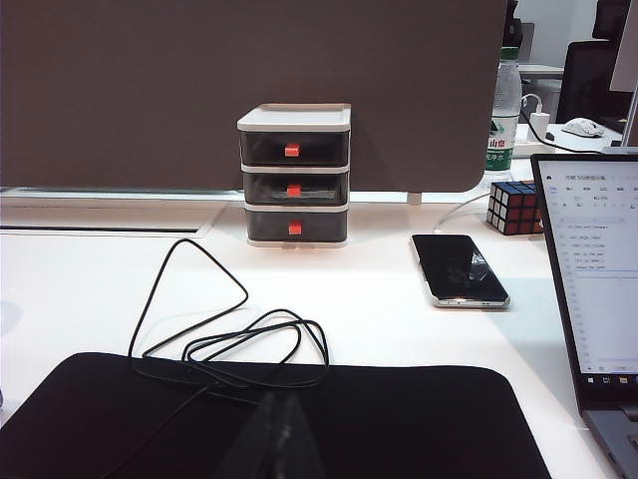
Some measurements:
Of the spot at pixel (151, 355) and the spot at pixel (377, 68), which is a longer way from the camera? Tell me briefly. Probably the spot at pixel (377, 68).
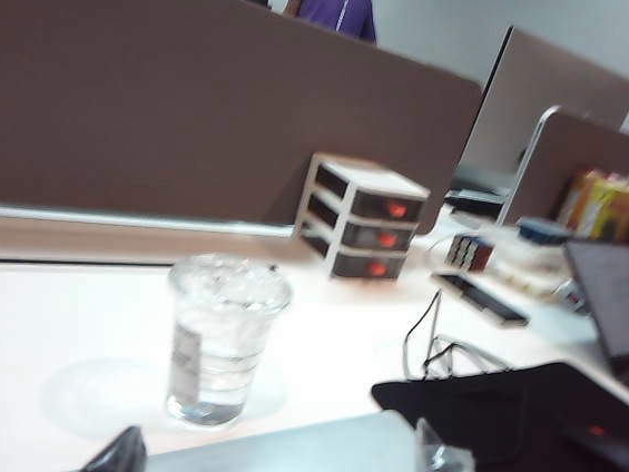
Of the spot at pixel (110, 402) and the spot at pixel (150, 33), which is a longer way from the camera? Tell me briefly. Probably the spot at pixel (150, 33).
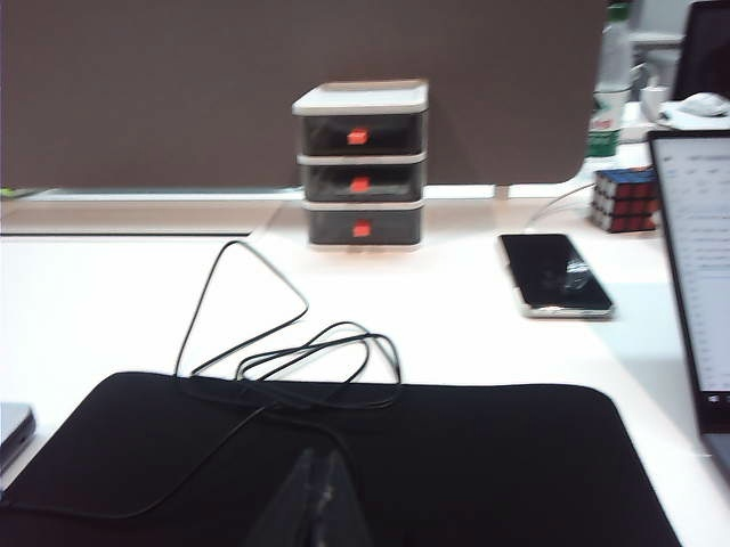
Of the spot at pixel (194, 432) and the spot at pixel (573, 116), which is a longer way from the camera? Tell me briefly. Probably the spot at pixel (573, 116).
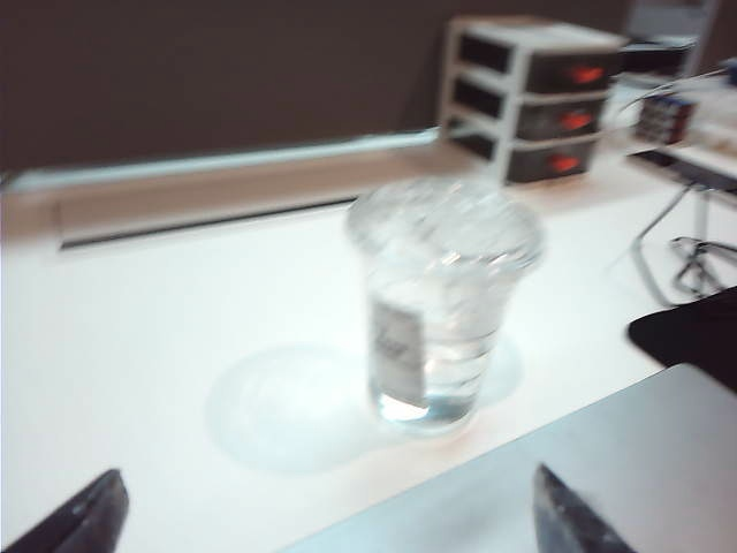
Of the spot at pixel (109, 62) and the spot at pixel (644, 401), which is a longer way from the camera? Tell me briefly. Probably the spot at pixel (109, 62).
